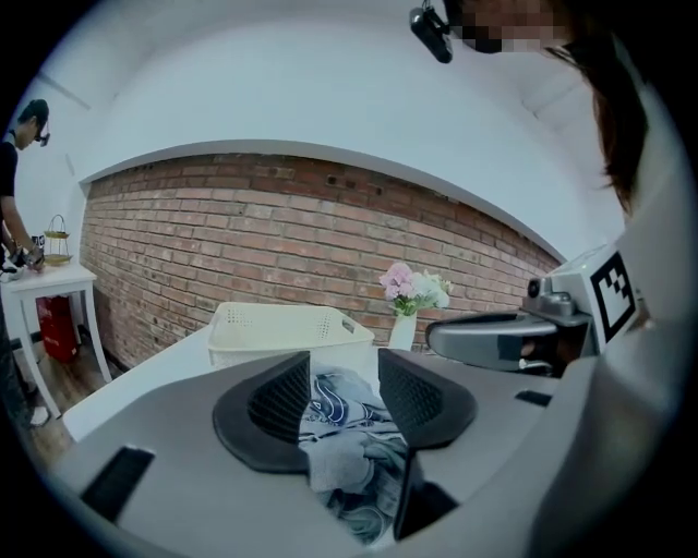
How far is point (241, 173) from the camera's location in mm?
554

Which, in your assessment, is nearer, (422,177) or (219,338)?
(219,338)

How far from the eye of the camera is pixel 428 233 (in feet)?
2.170

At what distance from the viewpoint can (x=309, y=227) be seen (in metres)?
0.605

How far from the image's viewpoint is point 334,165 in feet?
1.955

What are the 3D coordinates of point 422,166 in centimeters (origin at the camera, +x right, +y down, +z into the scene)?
(26.9, -38.9, 49.3)

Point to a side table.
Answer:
[48, 281]

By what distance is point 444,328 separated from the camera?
124mm

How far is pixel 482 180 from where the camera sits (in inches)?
20.69

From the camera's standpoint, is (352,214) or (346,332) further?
(352,214)

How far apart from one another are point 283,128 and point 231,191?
328 mm

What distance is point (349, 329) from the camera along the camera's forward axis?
1.561 ft

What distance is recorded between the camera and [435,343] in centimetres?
13.0

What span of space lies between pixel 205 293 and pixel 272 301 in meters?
0.309

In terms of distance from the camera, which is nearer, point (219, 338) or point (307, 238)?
point (219, 338)

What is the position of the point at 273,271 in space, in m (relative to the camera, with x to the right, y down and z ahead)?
(-0.283, -0.012, 0.599)

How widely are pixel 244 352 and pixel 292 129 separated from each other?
2.145 ft

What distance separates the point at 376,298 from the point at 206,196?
0.853 m
